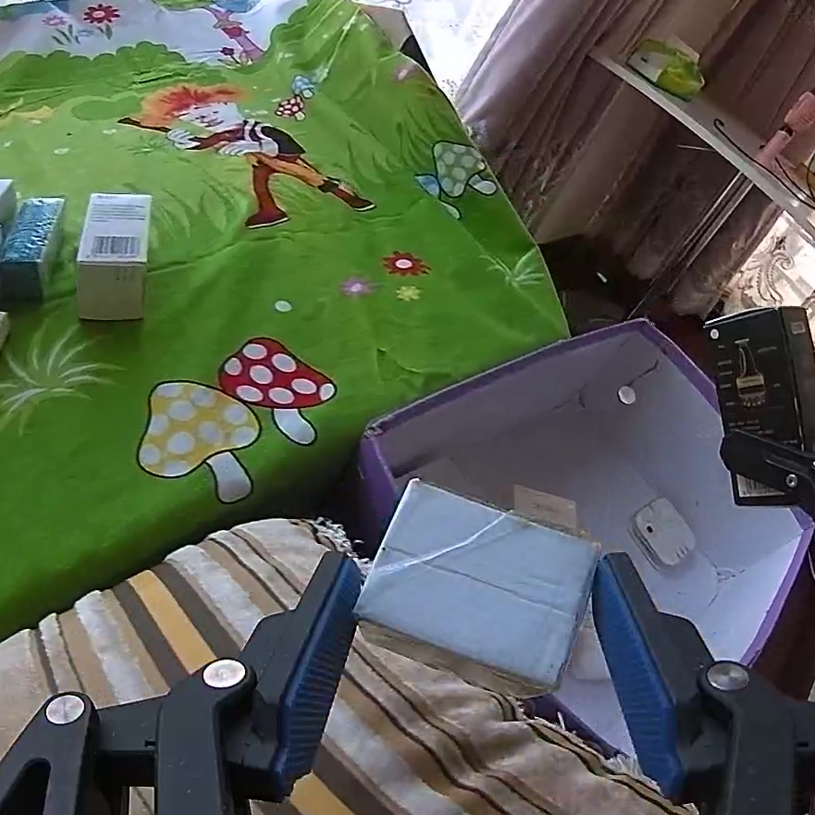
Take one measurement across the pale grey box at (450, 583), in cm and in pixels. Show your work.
Physical size ~ 4.4 cm
Edges: (375, 557), (577, 627)
Apparent size = sqrt((577 - 375)**2 + (627 - 557)**2) = 214 px
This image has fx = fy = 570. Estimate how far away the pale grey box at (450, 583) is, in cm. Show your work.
Distance = focal length * physical size / apparent size = 570 * 4.4 / 214 = 11.7 cm
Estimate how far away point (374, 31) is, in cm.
45.9
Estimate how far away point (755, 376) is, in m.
0.217
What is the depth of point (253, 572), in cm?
19.2
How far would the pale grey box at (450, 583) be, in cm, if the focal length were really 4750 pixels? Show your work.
Distance = focal length * physical size / apparent size = 4750 * 4.4 / 214 = 97.7 cm
